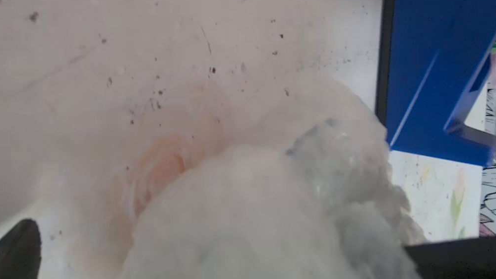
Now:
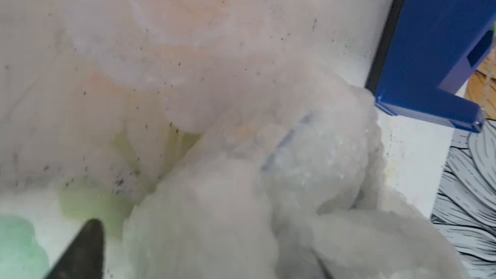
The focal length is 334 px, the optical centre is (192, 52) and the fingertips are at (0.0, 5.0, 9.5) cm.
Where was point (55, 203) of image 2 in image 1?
out of view
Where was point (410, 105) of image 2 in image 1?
[421, 153]
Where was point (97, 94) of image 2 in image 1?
out of view
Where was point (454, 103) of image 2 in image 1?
[465, 144]
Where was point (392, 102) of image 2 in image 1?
[403, 150]
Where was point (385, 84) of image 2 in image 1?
[394, 131]
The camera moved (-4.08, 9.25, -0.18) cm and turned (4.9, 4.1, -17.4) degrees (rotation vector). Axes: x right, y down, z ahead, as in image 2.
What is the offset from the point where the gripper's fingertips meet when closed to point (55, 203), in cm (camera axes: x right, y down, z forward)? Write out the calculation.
Same point in image 1: out of view, so can't triangulate
Estimated depth: about 10.8 cm
Right of the camera: about -4.4 cm
Down from the camera: about 4.6 cm
From the fingertips = (right, down, depth) - fingertips = (-4.4, 4.6, 10.8) - (0.0, 5.0, 9.5) = (-4.4, -0.4, 1.3) cm
Between the fingers? maybe
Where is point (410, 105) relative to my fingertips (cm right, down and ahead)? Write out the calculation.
Same point in image 1: (421, 153)
Lens distortion: small
With the camera's turn undone = (421, 153) rotated by (-4.9, -4.1, 17.4) degrees = (352, 241)
Parallax in y = 241 - 105 = 136 px
Pixels from centre = 241 - 52 = 189 px
Depth = (focal length * move down - pixels from centre * move ahead) / parallax = (334 * 9.25 - 189 * (-0.18)) / 136 = (3089.5 - (-34.02)) / 136 = 3123.52 / 136 = 23.0 cm
Right of the camera: about 15.1 cm
Down from the camera: about 3.4 cm
From the fingertips = (right, down, depth) - fingertips = (15.1, 3.4, 23.0) - (0.0, 5.0, 9.5) = (15.1, -1.6, 13.5) cm
Between the fingers? no
